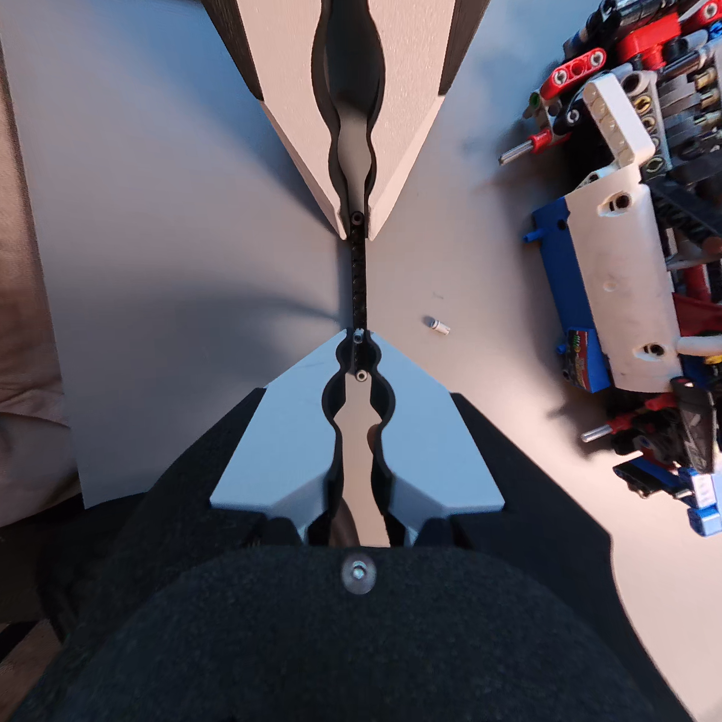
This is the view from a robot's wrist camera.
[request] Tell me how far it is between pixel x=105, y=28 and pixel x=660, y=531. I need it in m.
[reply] Approx. 0.419 m.
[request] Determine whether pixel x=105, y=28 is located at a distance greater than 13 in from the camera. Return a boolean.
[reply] False
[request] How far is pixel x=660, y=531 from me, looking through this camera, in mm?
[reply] Approx. 202 mm.
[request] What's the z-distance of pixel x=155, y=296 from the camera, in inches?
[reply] Approx. 6.4 in.
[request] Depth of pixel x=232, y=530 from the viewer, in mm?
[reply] Approx. 59 mm.
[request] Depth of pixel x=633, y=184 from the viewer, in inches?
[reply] Approx. 4.6 in.
